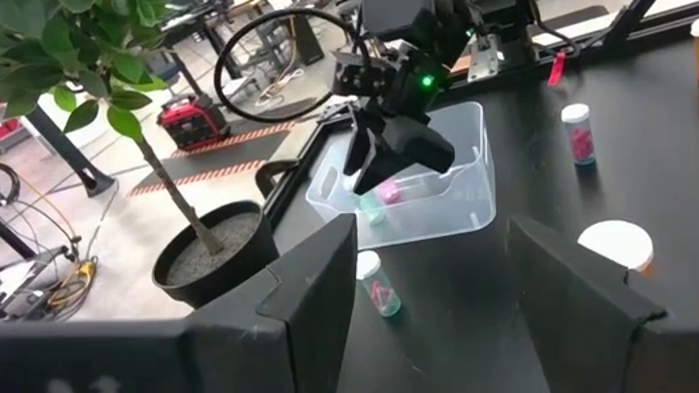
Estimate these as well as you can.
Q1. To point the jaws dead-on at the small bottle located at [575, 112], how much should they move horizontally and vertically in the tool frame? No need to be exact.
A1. 172 mm right; 51 mm down

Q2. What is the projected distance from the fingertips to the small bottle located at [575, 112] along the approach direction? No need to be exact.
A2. 330 mm

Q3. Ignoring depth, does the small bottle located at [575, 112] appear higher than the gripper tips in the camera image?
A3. yes

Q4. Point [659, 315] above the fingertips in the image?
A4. no

